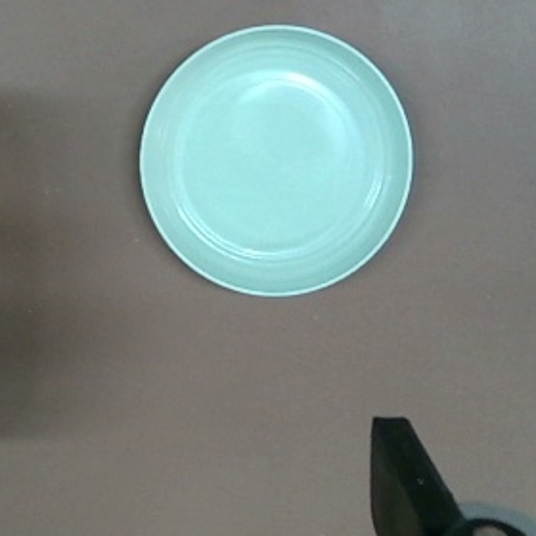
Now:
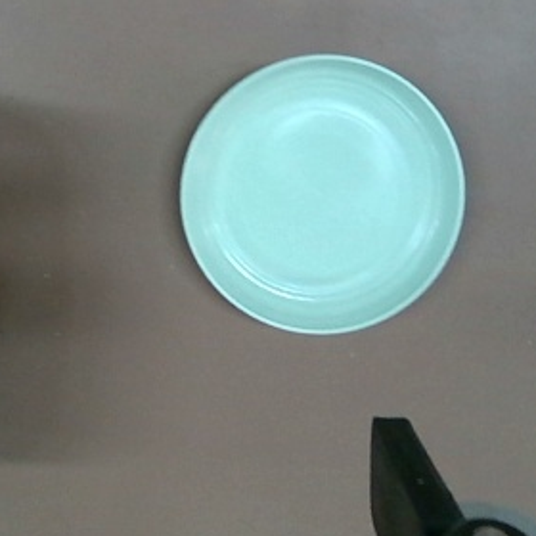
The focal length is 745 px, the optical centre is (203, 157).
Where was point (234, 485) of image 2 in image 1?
[209, 450]
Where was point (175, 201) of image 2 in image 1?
[135, 175]
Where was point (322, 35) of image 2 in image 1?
[269, 8]
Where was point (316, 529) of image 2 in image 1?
[291, 490]
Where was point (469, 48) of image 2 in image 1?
[411, 14]
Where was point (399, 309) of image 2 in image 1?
[356, 268]
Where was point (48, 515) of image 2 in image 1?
[30, 490]
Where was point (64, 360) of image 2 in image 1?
[37, 337]
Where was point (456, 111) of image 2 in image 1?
[402, 75]
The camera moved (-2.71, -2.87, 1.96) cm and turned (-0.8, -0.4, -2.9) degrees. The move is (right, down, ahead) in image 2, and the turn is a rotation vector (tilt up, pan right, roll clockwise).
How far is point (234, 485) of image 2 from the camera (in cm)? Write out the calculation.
In image 1: (209, 450)
Lens distortion: small
Without the rotation = (209, 450) rotated by (0.8, 0.4, 2.9) degrees = (200, 438)
Disparity in y = 438 − 485 = -47 px
Pixels from centre = 438 − 157 = 281 px
Depth = (focal length × move down − pixels from centre × move ahead) ÷ disparity = (745 × (-2.87) − 281 × 1.96) ÷ (-47) = (-2138.15 − 550.76) ÷ (-47) = -2688.91 ÷ (-47) = 57.2 cm
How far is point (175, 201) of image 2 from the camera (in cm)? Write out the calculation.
In image 1: (135, 175)
Lens distortion: small
Without the rotation = (135, 175) rotated by (0.8, 0.4, 2.9) degrees = (140, 161)
Disparity in y = 161 − 201 = -40 px
Pixels from centre = 161 − 157 = 4 px
Depth = (focal length × move down − pixels from centre × move ahead) ÷ disparity = (745 × (-2.87) − 4 × 1.96) ÷ (-40) = (-2138.15 − 7.84) ÷ (-40) = -2145.99 ÷ (-40) = 53.6 cm
